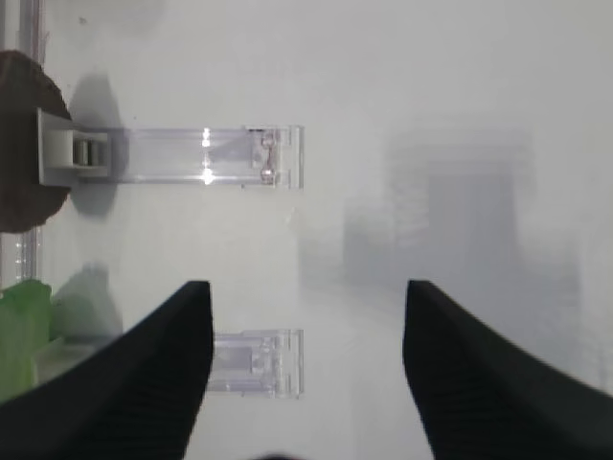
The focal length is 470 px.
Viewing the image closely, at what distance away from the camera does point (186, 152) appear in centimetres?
29.0

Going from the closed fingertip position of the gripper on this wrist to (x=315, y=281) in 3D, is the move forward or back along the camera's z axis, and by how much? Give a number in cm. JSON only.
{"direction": "forward", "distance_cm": 16.7}

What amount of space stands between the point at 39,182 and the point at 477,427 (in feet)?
0.808

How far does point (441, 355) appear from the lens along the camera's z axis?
0.313ft

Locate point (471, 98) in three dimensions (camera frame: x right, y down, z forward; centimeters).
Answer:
(9.8, -7.0, 28.3)

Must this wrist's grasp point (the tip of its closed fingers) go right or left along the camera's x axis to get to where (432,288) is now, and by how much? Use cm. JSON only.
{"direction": "right", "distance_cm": 3.0}

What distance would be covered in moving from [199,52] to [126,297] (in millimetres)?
159

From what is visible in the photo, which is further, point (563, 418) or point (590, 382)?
point (590, 382)

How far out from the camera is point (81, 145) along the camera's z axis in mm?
262

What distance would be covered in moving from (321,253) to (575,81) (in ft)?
0.598

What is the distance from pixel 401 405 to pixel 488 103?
0.192 m

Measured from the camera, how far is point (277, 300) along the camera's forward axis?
0.291 meters

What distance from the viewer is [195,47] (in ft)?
0.949

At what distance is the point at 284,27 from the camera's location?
287 millimetres

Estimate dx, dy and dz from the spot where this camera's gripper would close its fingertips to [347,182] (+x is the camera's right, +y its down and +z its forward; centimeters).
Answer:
(2.4, -4.5, 16.5)

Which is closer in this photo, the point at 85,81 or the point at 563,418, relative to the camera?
the point at 563,418

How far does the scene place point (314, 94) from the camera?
287mm

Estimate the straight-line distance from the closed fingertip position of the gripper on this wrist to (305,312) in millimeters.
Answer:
172

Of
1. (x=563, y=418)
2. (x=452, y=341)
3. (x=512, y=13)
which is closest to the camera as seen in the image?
(x=563, y=418)

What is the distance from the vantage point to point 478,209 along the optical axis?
0.284 metres

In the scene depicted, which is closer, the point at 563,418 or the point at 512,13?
the point at 563,418

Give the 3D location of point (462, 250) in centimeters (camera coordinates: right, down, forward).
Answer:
(9.3, 2.2, 28.5)

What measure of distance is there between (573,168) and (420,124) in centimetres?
9.4

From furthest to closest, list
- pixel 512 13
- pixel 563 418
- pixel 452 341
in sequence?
pixel 512 13 > pixel 452 341 > pixel 563 418

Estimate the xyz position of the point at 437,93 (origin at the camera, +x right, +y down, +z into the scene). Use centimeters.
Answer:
(7.7, -7.3, 28.3)

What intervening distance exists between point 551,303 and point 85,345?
28.6cm

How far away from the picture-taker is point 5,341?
228 millimetres
